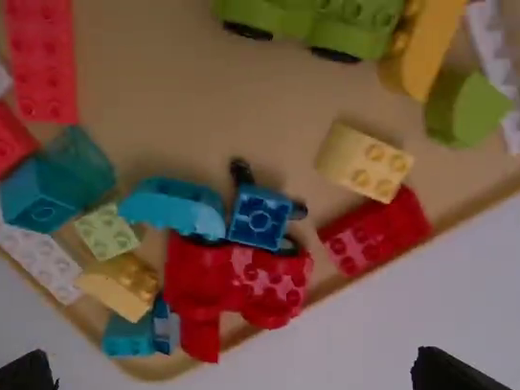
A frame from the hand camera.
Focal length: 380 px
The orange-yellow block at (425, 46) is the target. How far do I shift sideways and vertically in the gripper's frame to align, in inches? right 3.7, then up 3.0
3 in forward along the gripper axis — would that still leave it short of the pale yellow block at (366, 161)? yes
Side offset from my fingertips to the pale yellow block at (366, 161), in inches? right 3.1
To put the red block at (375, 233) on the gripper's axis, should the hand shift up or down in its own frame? down
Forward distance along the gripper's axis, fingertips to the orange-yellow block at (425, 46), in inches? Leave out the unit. 5.3
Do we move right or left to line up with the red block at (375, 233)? right
